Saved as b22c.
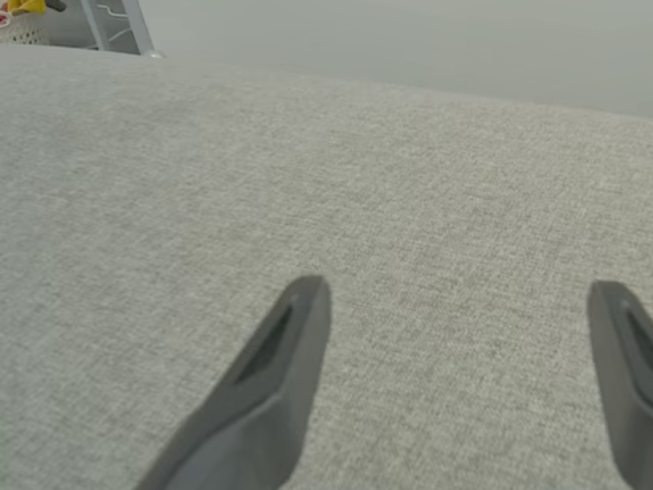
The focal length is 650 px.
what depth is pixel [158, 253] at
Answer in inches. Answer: 8.7
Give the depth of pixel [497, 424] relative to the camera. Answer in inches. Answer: 5.6
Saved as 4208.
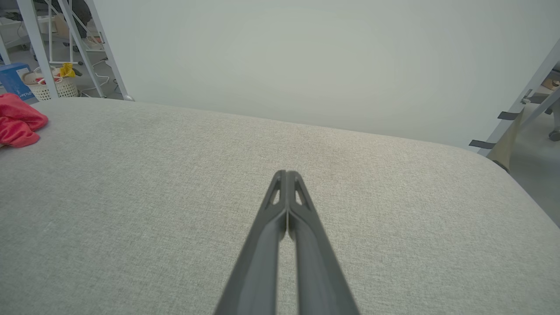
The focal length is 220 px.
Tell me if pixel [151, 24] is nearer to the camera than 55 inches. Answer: Yep.
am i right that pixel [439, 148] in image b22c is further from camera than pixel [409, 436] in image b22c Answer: Yep.
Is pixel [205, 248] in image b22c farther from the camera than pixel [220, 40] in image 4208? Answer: Nope.
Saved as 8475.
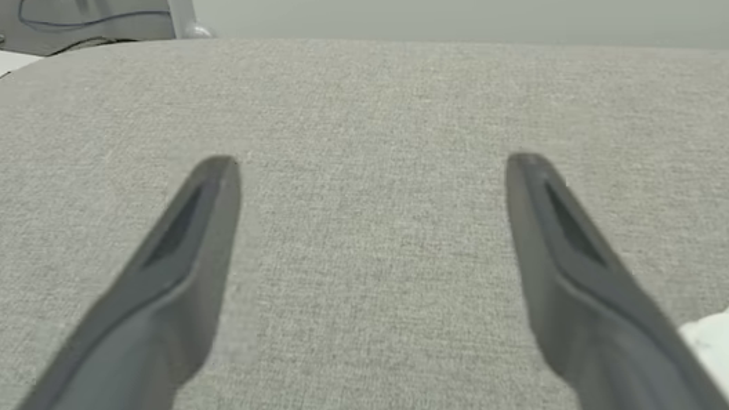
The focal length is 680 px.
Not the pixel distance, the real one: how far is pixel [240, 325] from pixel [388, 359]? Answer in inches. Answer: 2.2
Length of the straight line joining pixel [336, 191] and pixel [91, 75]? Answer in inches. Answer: 8.4
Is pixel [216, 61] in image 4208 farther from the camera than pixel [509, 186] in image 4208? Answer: Yep.
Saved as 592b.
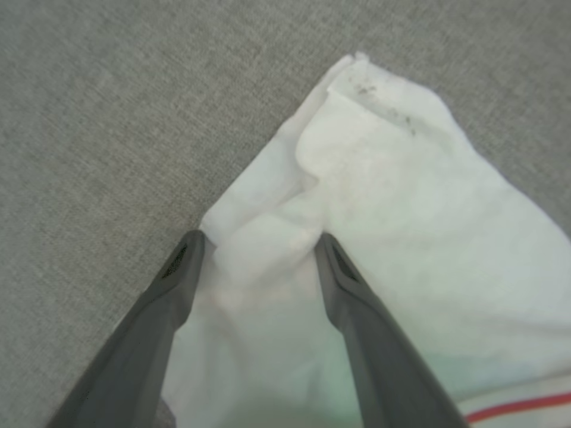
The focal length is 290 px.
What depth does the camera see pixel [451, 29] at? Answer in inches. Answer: 3.6
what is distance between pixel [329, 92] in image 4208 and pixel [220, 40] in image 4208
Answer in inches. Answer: 13.0
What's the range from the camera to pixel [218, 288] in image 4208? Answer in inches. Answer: 7.6
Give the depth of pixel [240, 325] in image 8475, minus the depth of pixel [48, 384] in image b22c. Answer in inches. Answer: 2.6
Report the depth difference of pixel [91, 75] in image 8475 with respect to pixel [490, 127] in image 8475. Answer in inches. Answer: 3.4
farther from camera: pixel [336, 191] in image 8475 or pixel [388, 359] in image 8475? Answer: pixel [336, 191] in image 8475
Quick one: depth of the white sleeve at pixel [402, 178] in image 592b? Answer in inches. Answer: 3.7
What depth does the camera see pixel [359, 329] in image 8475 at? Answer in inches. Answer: 9.4
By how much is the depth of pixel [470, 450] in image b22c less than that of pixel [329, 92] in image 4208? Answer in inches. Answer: 18.0
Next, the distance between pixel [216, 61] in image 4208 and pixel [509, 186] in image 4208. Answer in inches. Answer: 28.1
